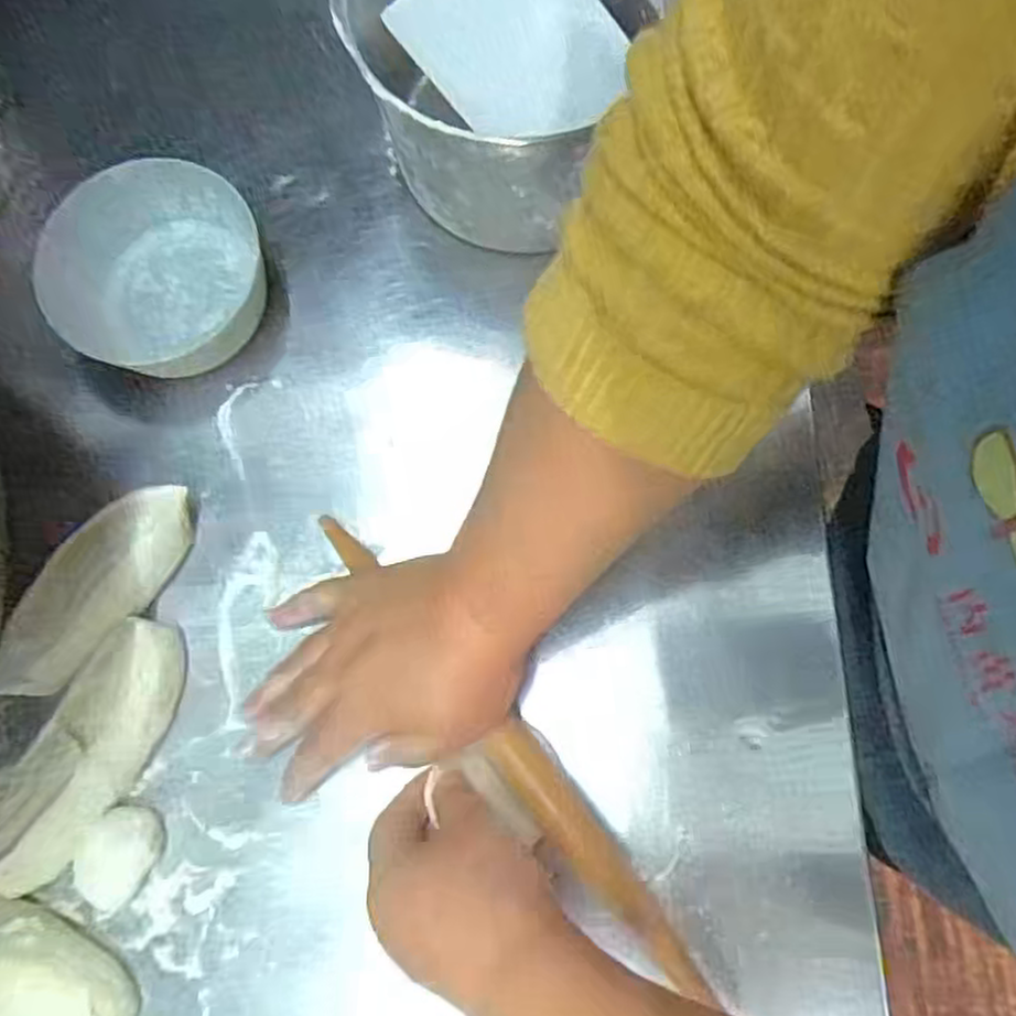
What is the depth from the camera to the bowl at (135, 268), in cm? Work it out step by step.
Opposite edges: (32, 269), (266, 269)
Physical span across the line of sight ≈ 12.9 cm
Apparent span = 266 - 32 = 234 px
Focal length ≈ 840 px
Depth = focal length × physical span / apparent span = 840 × 12.9 / 234 = 46.3 cm
